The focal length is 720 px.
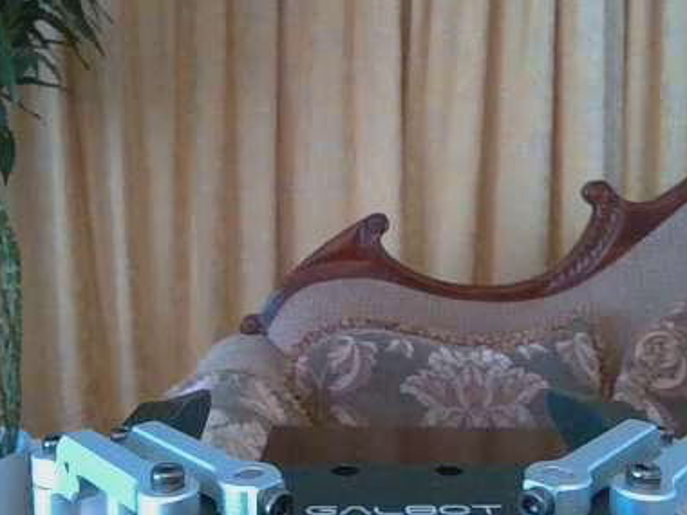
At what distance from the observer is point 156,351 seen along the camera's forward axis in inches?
93.93

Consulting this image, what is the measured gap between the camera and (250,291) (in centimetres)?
236.7

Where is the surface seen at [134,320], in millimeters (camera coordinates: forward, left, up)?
(2334, 682, -205)

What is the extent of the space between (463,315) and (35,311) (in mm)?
1467

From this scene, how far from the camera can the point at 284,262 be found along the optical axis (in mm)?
2357

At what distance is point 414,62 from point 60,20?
104.9cm

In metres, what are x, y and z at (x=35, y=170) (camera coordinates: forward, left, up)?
(2.306, 1.002, 0.284)

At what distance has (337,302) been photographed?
1.74 meters

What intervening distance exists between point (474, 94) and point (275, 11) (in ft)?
2.24

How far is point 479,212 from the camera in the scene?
7.570 ft

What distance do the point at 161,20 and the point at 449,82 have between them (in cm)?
93.4

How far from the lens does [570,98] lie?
2.23 metres

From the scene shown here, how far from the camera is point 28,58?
1749mm

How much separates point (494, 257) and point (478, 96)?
522mm

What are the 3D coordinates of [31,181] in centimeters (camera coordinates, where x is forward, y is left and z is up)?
(231.4, 101.7, 24.9)

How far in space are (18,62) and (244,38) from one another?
74.6cm

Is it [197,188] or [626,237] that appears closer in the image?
[626,237]

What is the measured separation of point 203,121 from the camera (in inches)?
89.98

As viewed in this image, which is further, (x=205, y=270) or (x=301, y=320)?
(x=205, y=270)

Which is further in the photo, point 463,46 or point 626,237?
point 463,46

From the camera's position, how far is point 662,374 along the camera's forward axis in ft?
4.94
